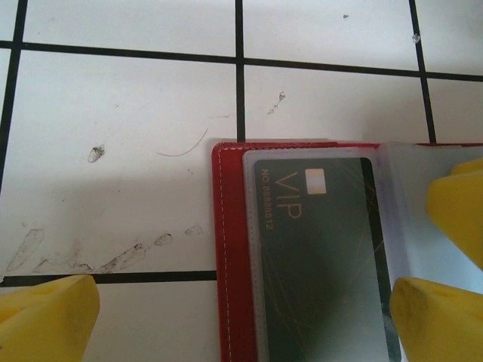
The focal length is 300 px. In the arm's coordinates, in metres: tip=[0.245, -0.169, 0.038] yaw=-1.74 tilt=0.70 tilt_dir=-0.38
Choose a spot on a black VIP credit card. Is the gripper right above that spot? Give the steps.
Black VIP credit card: at (327, 286)
Spot straight below the gripper: (232, 282)
Error right in the picture ≈ 0.038 m
Error up in the picture ≈ -0.002 m
Picture right, in the arm's axes = (cos(yaw), sin(yaw)) = (cos(-1.74), sin(-1.74)) = (-0.168, -0.986)
Picture up, in the arm's axes = (-sin(yaw), cos(yaw)) = (0.986, -0.168)
Move = error right · picture right + error up · picture up = 0.038 · (-0.168, -0.986) + (-0.002) · (0.986, -0.168) = (-0.008, -0.037) m
New position = tip + move = (0.245, -0.169) + (-0.008, -0.037) = (0.237, -0.206) m
Length of the move = √((-0.008)² + (-0.037)²) = 0.038 m
Lined up (within 0.02 m)? 0.038 ≥ 0.02, so no
